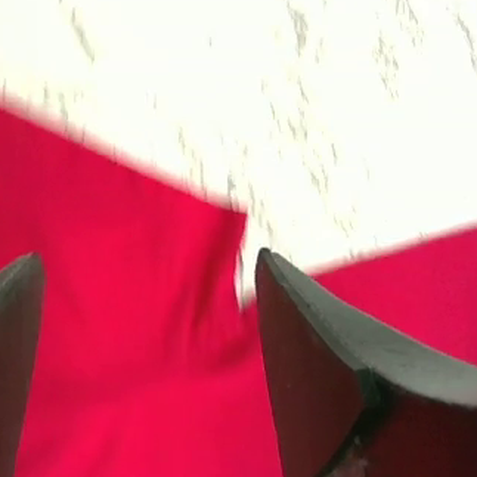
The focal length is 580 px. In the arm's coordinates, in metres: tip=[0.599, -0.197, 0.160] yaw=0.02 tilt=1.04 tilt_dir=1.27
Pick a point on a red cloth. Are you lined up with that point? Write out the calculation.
Red cloth: at (149, 442)
Going straight down, the gripper lands at: (9, 254)
Error right in the image ≈ 0.075 m
Error up in the image ≈ -0.099 m
Image right, in the arm's axes = (cos(yaw), sin(yaw)) = (cos(0.02), sin(0.02)) = (1.000, 0.020)
Image up, in the arm's axes = (-sin(yaw), cos(yaw)) = (-0.020, 1.000)
Move = error right × image right + error up × image up = 0.075 × (1.000, 0.020) + (-0.099) × (-0.020, 1.000) = (0.077, -0.098) m
Goal = tip + move = (0.599, -0.197) + (0.077, -0.098) = (0.676, -0.295) m
Length of the move = √(0.077² + (-0.098)²) = 0.125 m
Lined up (within 0.02 m)? 0.125 ≥ 0.02, so no
